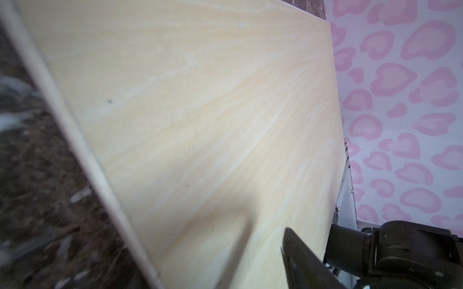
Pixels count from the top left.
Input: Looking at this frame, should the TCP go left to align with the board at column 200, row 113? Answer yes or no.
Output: yes
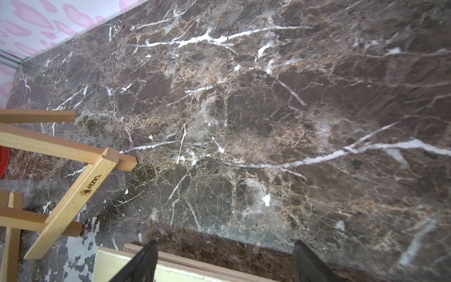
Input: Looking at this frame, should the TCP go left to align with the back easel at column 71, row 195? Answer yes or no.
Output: yes
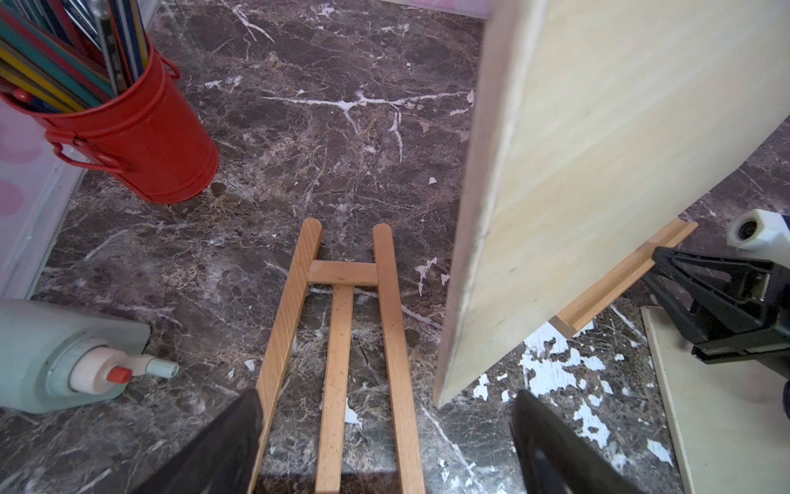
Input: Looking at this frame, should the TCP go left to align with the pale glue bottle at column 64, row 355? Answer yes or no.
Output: yes
